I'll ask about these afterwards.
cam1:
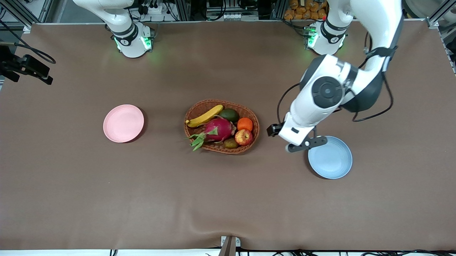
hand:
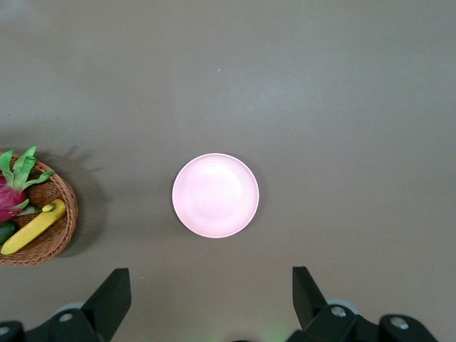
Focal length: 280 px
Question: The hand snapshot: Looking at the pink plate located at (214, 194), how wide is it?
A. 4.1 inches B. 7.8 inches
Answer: B

